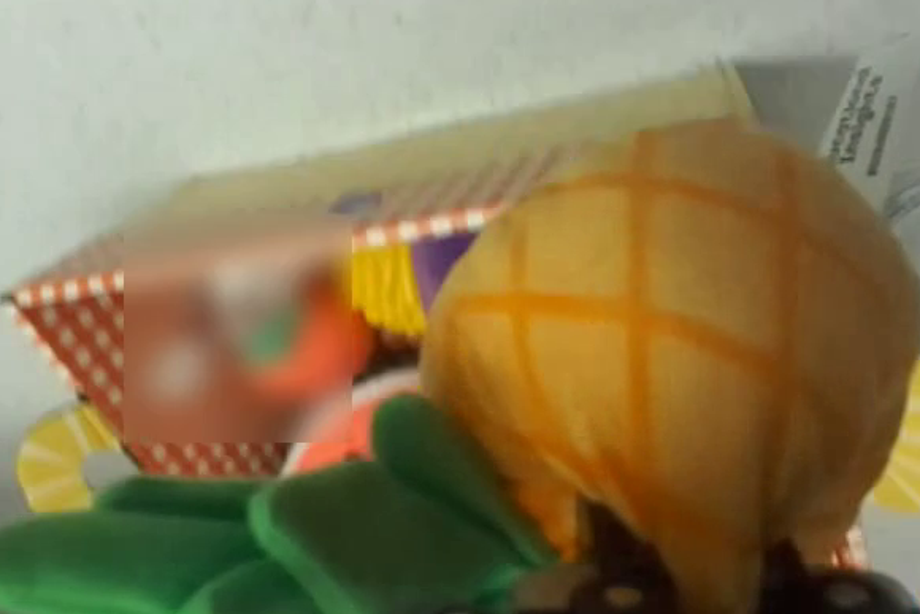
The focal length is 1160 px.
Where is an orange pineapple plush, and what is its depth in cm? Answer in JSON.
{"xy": [671, 353], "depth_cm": 14.8}
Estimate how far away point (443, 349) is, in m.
0.173
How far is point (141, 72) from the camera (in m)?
0.441
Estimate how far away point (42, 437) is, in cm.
43.3
